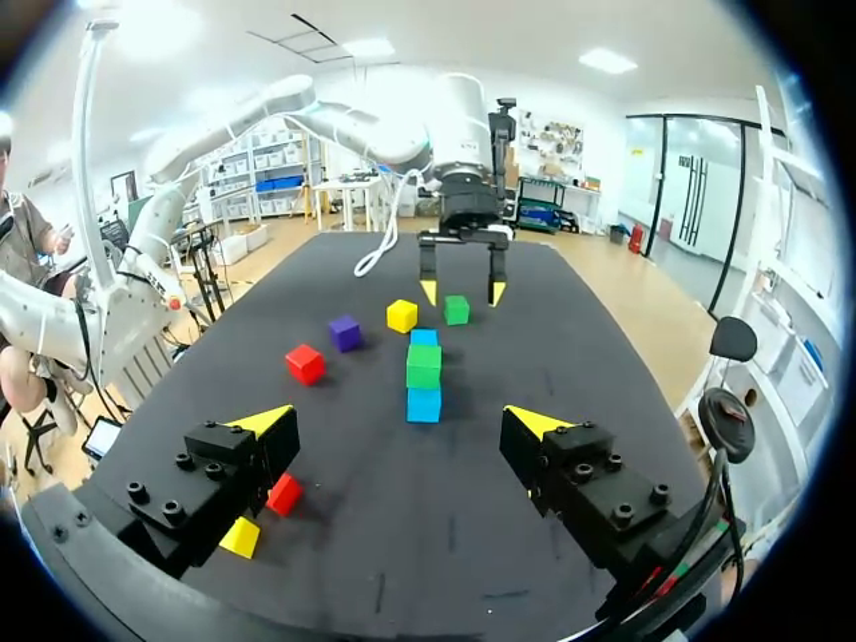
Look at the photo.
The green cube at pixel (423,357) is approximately 2.9 centimeters in width.
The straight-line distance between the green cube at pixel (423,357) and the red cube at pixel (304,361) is 12.9 centimeters.
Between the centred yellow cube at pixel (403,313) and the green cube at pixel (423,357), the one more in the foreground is the green cube.
